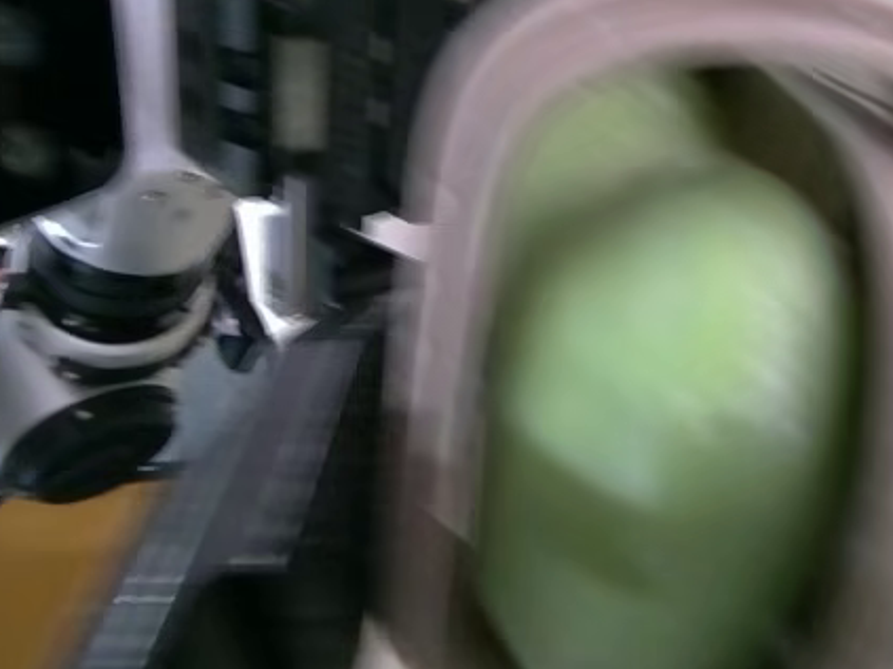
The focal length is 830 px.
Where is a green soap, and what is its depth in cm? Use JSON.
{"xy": [672, 372], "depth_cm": 5.8}
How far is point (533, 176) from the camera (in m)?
0.063
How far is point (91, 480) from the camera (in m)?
0.319
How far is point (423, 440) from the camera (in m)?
0.064
